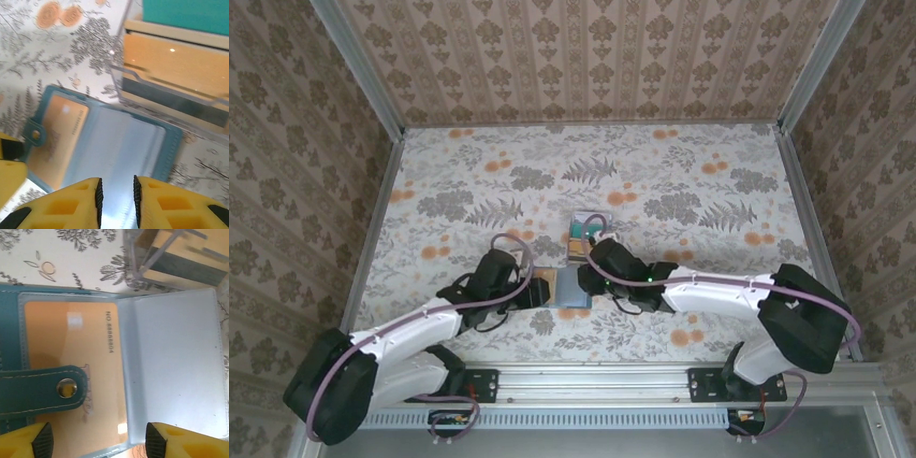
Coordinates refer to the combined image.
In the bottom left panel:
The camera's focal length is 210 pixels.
Determine the axial distance between the fingertips and the card holder located at <173, 361>. (in inches) -> 2.3
Determine the axial distance between the fingertips and the orange-brown credit card located at <67, 345>. (in inches) -> 1.4
Determine the axial distance between the fingertips and the teal snap strap located at <30, 390>. (in inches) -> 0.3
Left or right of the gripper: the orange-brown credit card located at <67, 345>? -> left
How should I move — left/right, up/down — so the gripper aims at the card holder located at <173, 361>? (in inches) -> right 2.1, up 0.2
Compute the lateral displacement of the teal snap strap located at <30, 390> from the center of the fingertips. (in inches) -> left 1.2
